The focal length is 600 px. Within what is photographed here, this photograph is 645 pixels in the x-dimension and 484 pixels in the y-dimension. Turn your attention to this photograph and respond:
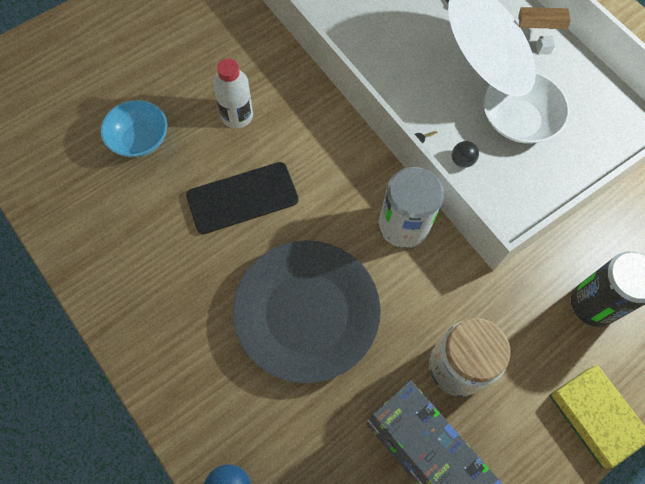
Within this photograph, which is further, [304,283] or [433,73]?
[433,73]

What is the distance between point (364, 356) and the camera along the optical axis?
2.634 ft

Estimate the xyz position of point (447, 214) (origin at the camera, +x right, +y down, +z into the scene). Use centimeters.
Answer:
(18.2, -4.1, 88.0)

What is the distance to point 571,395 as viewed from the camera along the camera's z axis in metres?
0.761

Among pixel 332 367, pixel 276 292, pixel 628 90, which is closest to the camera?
pixel 332 367

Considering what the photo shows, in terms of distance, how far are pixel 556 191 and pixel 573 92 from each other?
188 mm

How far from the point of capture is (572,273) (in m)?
0.854

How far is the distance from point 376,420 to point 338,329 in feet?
0.522

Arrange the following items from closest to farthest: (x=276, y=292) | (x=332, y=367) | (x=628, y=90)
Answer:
1. (x=332, y=367)
2. (x=276, y=292)
3. (x=628, y=90)

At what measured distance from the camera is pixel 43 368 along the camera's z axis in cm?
138.8

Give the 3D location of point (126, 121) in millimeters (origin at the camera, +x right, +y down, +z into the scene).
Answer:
(-301, -185, 925)

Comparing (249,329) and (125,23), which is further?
(125,23)

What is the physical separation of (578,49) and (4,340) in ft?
4.442

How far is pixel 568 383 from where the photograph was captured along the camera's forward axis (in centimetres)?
77.3

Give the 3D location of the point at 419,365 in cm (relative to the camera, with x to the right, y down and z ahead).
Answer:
(12.9, 16.4, 80.0)

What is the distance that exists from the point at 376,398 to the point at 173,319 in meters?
0.290

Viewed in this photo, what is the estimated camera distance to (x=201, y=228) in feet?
2.823

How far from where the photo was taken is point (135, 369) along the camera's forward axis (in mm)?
790

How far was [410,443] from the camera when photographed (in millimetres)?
668

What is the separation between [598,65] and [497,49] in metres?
0.194

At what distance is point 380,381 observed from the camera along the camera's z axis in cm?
79.1

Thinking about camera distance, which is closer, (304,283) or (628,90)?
(304,283)

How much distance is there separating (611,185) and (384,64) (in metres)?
0.394
